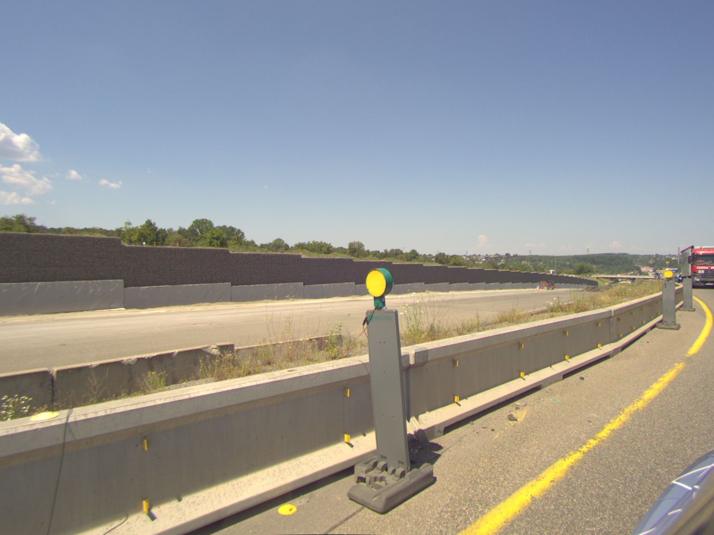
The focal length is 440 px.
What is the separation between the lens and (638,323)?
33.8 ft

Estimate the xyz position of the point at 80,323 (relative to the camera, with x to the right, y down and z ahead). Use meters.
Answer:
(-13.71, 2.69, 21.16)

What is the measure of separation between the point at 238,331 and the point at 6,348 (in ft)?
26.3

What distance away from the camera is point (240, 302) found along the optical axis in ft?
121

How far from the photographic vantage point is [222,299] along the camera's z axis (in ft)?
128

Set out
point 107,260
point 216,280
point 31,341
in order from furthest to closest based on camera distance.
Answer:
point 216,280
point 107,260
point 31,341

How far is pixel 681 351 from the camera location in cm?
842

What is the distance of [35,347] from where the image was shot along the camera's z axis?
14180mm

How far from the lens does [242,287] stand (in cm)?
4089

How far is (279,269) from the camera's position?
45.4 meters

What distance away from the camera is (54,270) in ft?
92.2

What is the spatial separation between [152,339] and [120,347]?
6.77 feet

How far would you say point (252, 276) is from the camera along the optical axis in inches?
1670

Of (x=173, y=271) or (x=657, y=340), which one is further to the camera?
(x=173, y=271)

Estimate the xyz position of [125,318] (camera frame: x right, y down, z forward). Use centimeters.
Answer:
(-1280, 275, 2379)

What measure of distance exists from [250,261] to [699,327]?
35.7m

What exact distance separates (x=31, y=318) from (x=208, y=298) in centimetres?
1540

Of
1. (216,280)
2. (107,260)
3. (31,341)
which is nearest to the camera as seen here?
(31,341)

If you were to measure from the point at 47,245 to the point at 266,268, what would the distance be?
19653mm

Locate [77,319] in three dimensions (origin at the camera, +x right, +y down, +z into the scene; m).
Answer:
(-15.13, 2.73, 23.14)

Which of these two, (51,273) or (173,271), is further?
(173,271)

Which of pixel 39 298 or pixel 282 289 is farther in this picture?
pixel 282 289

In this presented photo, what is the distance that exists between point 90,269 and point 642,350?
32.1 m
